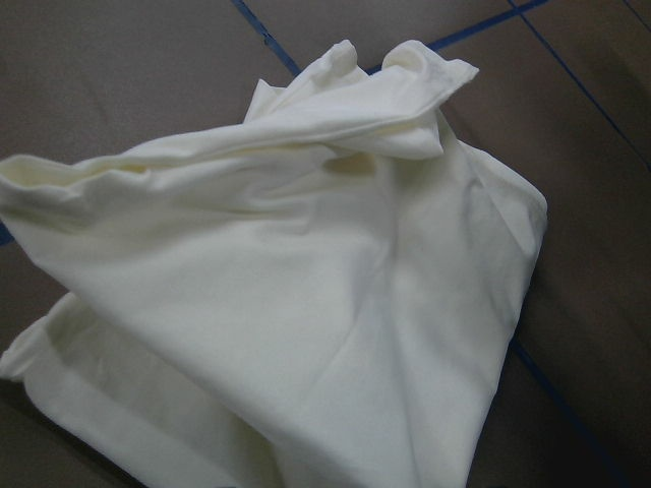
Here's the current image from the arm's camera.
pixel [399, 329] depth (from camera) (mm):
272
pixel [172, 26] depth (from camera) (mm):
317
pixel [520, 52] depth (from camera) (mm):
549
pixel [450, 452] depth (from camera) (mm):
251
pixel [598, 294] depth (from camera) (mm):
420
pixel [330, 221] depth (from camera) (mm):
265
